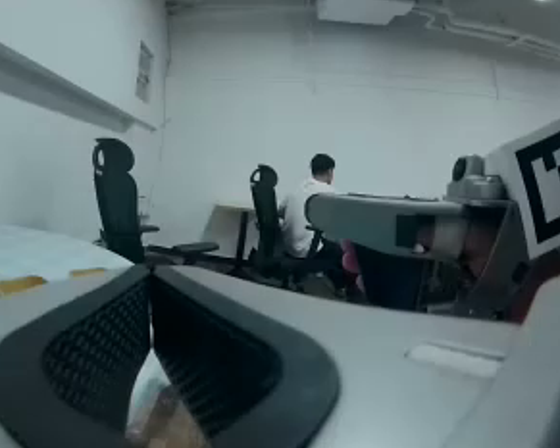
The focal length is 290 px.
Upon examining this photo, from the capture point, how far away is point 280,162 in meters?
3.38

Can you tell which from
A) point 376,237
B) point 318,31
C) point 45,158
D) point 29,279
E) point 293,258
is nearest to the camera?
point 376,237

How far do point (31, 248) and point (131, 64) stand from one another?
79.15 inches

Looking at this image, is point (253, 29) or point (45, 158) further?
point (253, 29)

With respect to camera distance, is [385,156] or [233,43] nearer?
[233,43]

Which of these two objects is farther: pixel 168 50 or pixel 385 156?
pixel 385 156

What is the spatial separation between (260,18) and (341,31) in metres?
1.04

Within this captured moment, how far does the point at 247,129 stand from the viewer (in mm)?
3272

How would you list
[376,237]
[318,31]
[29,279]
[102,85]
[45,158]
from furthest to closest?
[318,31]
[102,85]
[45,158]
[29,279]
[376,237]

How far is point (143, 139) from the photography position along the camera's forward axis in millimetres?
2734

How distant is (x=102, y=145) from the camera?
1162 mm

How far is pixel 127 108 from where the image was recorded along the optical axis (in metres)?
2.08

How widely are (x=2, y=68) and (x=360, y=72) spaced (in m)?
3.69

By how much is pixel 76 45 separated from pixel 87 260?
1285 millimetres

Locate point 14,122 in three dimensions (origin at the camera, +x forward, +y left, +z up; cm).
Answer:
(94.5, 125.5, 42.6)

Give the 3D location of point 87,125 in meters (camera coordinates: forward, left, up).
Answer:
(1.697, 1.357, 0.661)

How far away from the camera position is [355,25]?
131.81 inches

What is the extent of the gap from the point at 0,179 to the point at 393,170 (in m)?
3.78

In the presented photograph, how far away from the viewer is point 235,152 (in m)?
3.28

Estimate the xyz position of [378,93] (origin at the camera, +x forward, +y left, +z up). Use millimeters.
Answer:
(3491, -1273, 1471)

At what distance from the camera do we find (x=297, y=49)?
325.8cm

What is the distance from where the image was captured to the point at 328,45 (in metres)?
3.32

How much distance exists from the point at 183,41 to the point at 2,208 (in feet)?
10.01
